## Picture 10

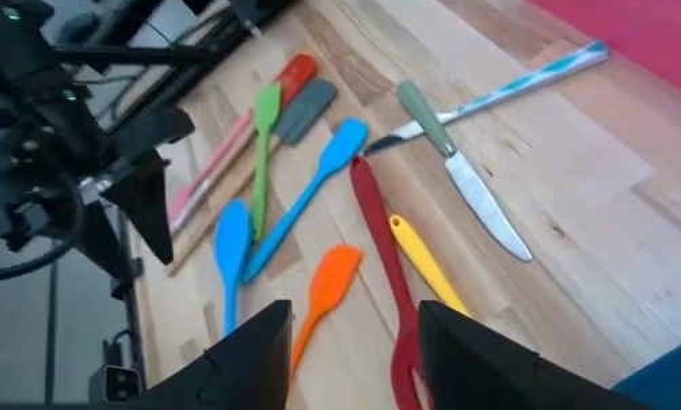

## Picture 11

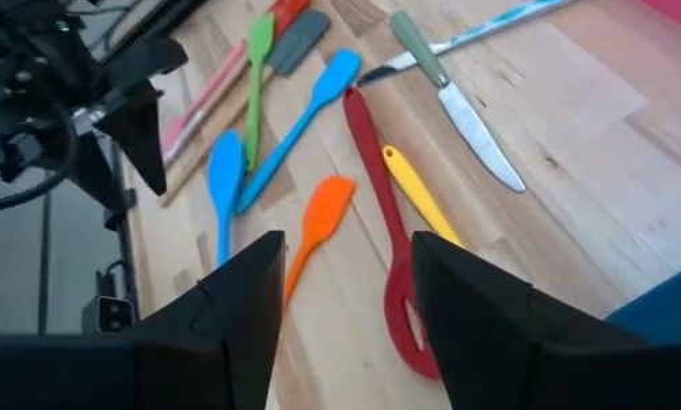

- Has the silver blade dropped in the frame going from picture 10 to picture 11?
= no
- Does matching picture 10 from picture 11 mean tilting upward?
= yes
